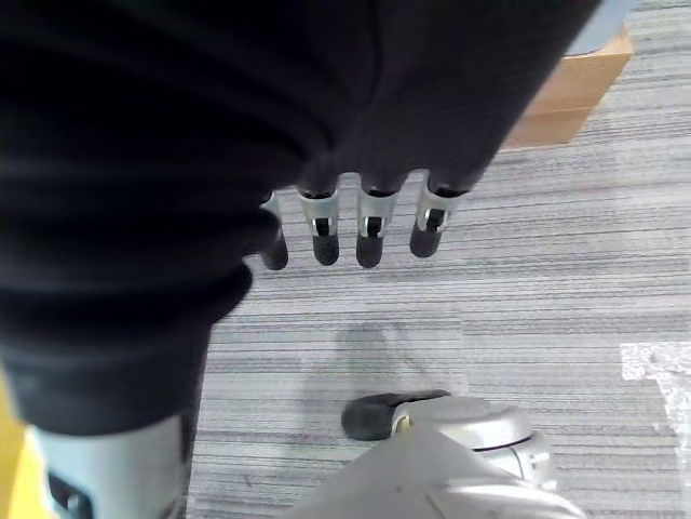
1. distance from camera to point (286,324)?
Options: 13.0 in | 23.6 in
23.6 in
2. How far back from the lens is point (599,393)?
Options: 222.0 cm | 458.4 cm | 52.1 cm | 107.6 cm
52.1 cm
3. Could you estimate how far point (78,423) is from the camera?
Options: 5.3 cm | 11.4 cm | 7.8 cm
5.3 cm
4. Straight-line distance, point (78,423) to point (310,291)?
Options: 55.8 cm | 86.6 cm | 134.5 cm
55.8 cm
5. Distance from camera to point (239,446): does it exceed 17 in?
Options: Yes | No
Yes
